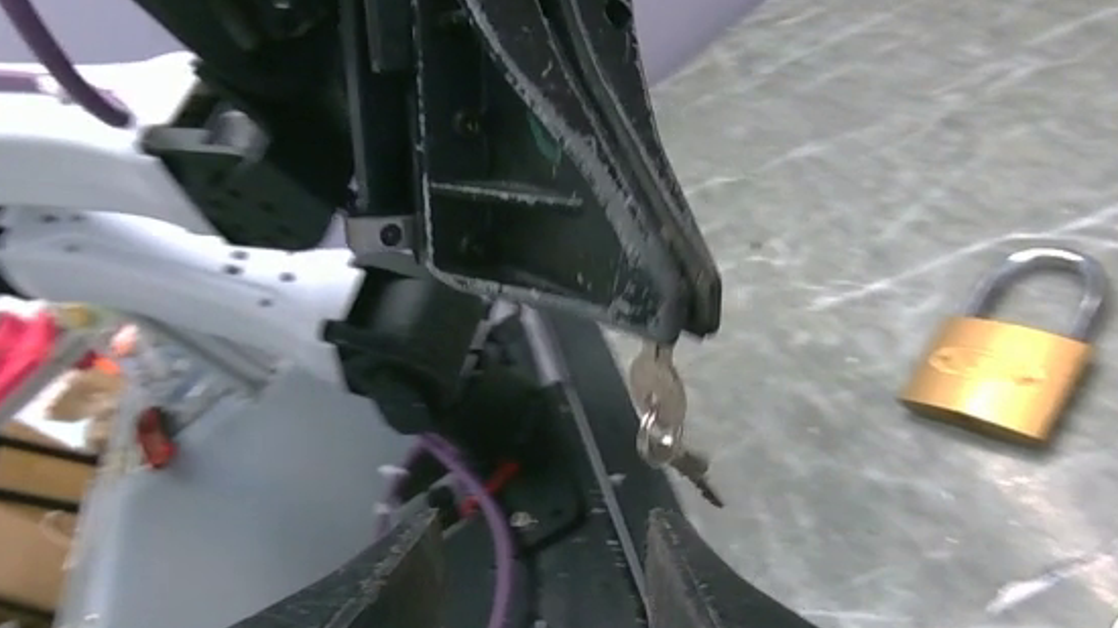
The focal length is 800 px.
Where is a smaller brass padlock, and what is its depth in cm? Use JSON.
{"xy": [999, 379], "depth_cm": 35.6}
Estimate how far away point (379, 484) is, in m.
0.597
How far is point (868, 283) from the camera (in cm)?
44.3
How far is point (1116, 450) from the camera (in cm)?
33.0
